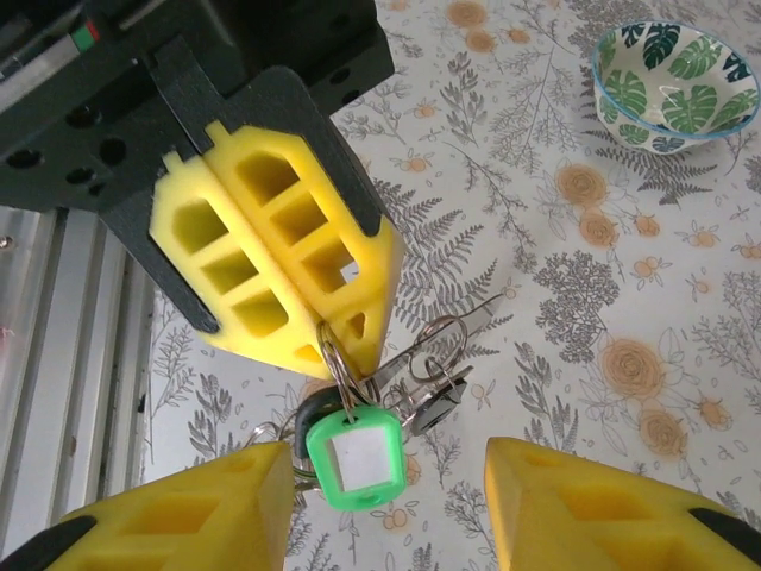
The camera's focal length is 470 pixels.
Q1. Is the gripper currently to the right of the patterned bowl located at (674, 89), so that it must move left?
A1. No

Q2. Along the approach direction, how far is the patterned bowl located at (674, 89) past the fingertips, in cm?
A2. 34.8 centimeters

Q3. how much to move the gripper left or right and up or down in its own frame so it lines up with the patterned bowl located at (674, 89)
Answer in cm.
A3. Right by 24.6 centimeters; up by 5.7 centimeters

